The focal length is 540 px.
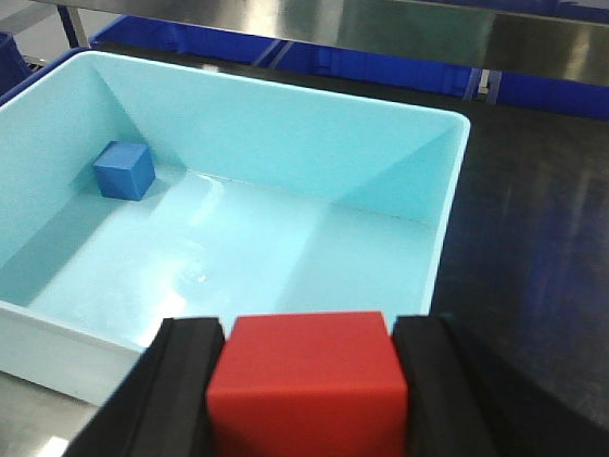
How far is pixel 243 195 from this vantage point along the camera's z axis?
0.461 m

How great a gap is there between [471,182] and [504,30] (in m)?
0.152

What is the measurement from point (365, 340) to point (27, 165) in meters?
0.386

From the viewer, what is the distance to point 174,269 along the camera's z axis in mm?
404

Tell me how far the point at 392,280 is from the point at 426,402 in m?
0.317

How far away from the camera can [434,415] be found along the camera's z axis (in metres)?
0.081

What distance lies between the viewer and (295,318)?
0.115m

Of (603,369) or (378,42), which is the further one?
(378,42)

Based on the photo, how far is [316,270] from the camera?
1.325 ft

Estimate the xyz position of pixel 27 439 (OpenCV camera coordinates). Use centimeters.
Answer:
(-15.6, 11.9, 31.0)

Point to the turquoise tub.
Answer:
(441, 236)

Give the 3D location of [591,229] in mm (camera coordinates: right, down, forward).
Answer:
(235, 1, 444)

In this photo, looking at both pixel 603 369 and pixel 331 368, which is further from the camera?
pixel 603 369

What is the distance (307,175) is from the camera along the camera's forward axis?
44.5cm

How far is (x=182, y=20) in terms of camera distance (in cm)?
59.5

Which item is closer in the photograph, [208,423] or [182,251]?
[208,423]

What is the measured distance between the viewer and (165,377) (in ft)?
0.304

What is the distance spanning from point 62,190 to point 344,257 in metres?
0.242
